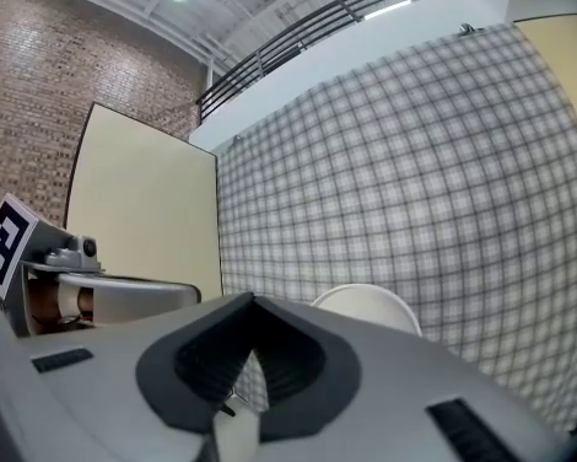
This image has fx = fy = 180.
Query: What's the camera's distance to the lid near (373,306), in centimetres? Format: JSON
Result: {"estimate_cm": 45.6}
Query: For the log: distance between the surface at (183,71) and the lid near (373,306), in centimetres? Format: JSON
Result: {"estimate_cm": 446.2}
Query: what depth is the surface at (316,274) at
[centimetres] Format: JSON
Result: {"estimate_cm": 75.8}
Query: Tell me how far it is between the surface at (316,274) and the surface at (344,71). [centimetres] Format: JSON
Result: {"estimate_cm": 88.2}
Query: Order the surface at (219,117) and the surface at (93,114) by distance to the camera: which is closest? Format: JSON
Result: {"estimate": "surface at (93,114)"}
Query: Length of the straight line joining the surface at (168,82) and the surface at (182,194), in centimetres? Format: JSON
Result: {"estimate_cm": 307.3}
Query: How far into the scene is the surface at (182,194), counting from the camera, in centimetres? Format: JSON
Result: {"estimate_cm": 94.4}
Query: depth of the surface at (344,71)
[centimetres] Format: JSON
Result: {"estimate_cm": 64.7}
